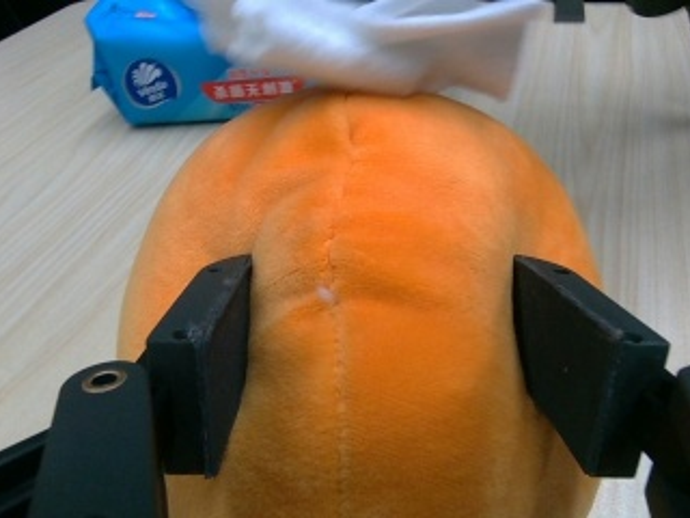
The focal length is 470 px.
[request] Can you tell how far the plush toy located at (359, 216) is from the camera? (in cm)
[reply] Roughly 8.4 cm from the viewpoint.
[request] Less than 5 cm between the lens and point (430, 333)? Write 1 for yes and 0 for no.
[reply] 0
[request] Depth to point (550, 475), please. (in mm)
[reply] 84 mm from the camera.
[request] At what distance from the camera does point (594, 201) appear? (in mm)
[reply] That's 214 mm.
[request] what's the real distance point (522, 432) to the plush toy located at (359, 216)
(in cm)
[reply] 4.7 cm or so.
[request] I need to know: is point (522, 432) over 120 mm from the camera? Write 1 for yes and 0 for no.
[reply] 0
